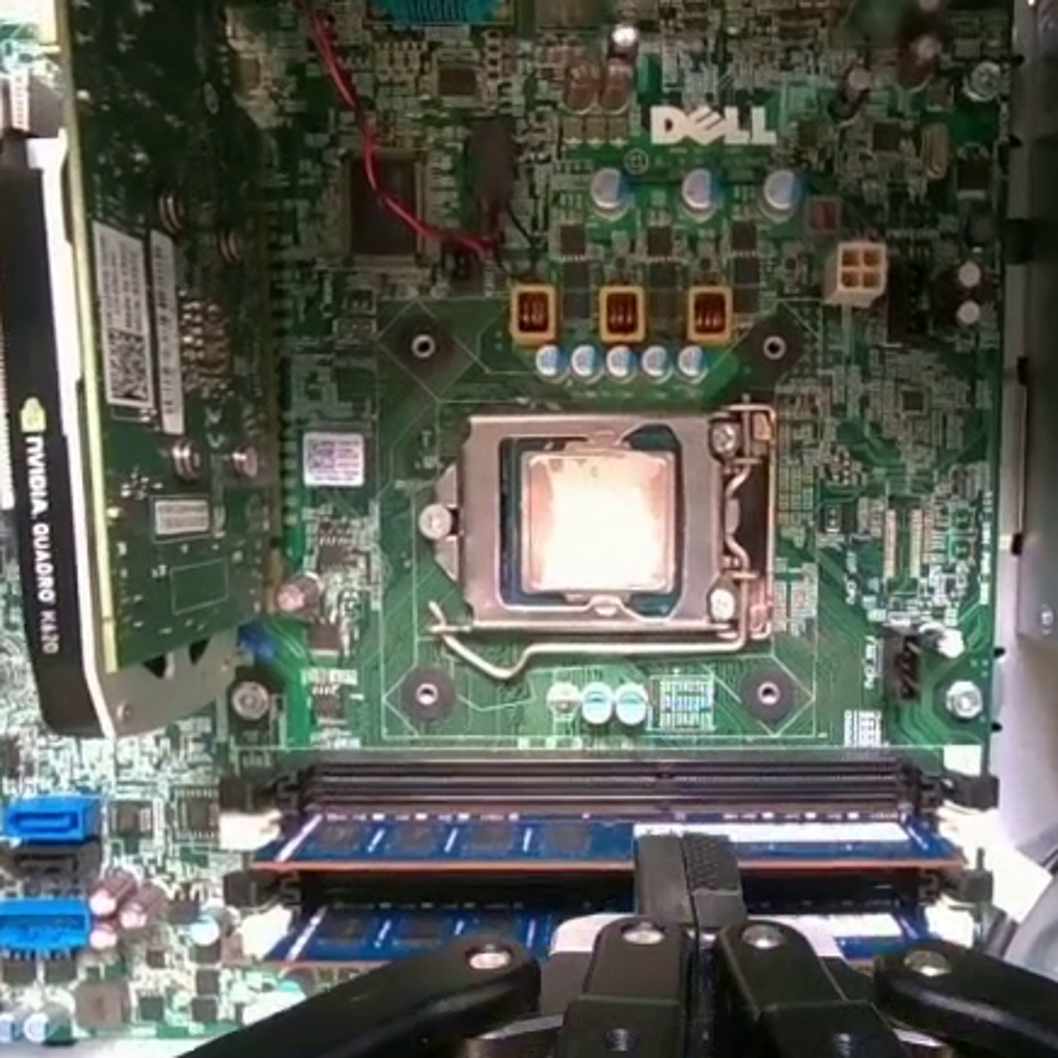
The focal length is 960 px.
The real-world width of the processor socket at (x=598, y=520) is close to two inches.
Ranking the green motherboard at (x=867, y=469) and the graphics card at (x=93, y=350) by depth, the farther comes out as the green motherboard.
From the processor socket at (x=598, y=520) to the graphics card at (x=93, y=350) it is four inches.
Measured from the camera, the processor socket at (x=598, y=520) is eight inches away.
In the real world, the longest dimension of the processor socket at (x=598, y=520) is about three inches.
